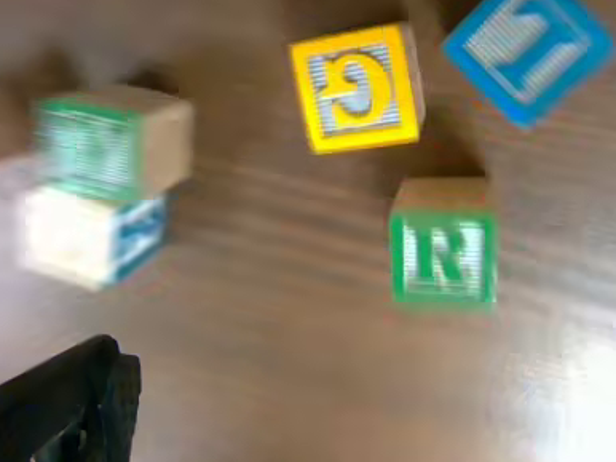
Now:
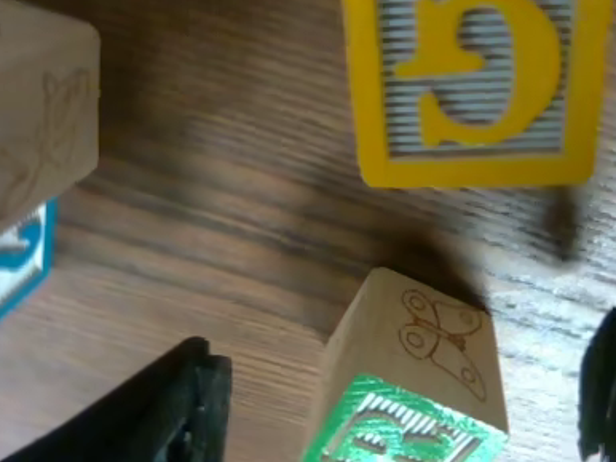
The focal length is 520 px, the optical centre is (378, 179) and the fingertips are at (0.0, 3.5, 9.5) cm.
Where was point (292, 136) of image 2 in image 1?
[292, 150]
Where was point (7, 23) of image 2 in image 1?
[147, 98]
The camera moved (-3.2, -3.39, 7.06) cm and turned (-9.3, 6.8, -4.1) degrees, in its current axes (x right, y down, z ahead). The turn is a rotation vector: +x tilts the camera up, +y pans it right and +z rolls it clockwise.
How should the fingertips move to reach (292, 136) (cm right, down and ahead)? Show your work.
Same point in image 1: (292, 150)
Lens distortion: small
Without the rotation = (292, 150) rotated by (9.3, -6.8, 4.1) degrees = (230, 53)
Shift in y = 53 − 136 = -83 px
Pixels from centre = 53 − 179 = -126 px
Depth = (focal length × move down − pixels from centre × move ahead) ÷ shift = (520 × (-3.39) − (-126) × 7.06) ÷ (-83) = (-1762.8 − (-889.56)) ÷ (-83) = -873.24 ÷ (-83) = 10.5 cm
Right of the camera = (x − centre x) × depth ÷ focal length = (292 − 378) × 10.5 ÷ 520 = -1.7 cm
Down from the camera = (y − centre y) × depth ÷ focal length = (136 − 179) × 10.5 ÷ 520 = -0.9 cm
From the fingertips = (right, down, depth) − fingertips = (-1.7, -0.9, 10.5) − (0.0, 3.5, 9.5) = (-1.7, -4.4, 1.0) cm
Between the fingers? no
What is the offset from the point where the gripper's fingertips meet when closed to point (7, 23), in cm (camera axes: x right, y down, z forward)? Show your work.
Same point in image 1: (147, 98)
Lens distortion: small
Without the rotation = (147, 98) rotated by (9.3, -6.8, 4.1) degrees = (67, -21)
Shift in x = 67 − 7 = 60 px
Pixels from centre = 67 − 378 = -311 px
Depth = (focal length × move right − pixels from centre × move ahead) ÷ shift = (520 × (-3.2) − (-311) × 7.06) ÷ 60 = (-1664 − (-2195.66)) ÷ 60 = 531.66 ÷ 60 = 8.9 cm
Right of the camera = (x − centre x) × depth ÷ focal length = (7 − 378) × 8.9 ÷ 520 = -6.3 cm
Down from the camera = (y − centre y) × depth ÷ focal length = (23 − 179) × 8.9 ÷ 520 = -2.7 cm
From the fingertips = (right, down, depth) − fingertips = (-6.3, -2.7, 8.9) − (0.0, 3.5, 9.5) = (-6.3, -6.2, -0.6) cm
Between the fingers? no
